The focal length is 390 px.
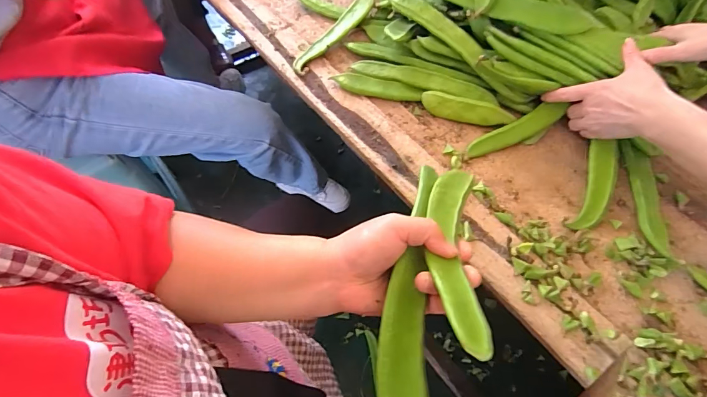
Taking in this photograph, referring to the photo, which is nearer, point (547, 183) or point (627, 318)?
point (627, 318)

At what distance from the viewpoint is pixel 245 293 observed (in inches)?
12.16

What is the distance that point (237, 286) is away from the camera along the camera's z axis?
30.8 centimetres

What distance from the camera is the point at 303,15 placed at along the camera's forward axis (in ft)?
2.210

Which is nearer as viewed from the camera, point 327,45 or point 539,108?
point 539,108

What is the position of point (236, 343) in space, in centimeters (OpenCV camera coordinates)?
(-10.9, 13.5, 36.6)

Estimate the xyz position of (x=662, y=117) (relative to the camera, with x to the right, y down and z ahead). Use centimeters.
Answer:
(33.7, -8.9, 42.9)

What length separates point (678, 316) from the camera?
422mm

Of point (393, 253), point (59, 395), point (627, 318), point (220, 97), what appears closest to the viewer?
point (59, 395)

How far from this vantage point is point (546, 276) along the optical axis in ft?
1.420

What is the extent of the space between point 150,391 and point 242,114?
0.583 metres

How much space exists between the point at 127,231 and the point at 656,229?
552 millimetres

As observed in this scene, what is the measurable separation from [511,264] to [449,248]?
0.571 ft

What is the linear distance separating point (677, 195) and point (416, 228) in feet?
1.387

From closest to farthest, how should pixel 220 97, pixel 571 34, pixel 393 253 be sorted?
pixel 393 253, pixel 571 34, pixel 220 97

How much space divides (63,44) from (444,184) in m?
0.631

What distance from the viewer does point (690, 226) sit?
48.4 centimetres

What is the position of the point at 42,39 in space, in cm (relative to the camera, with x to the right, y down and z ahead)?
(-46.3, -23.6, 58.5)

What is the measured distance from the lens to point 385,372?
27.0 cm

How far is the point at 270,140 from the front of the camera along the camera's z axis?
73.2 cm

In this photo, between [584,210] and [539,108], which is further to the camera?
[539,108]

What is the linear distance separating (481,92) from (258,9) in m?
0.407

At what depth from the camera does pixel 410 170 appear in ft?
1.658
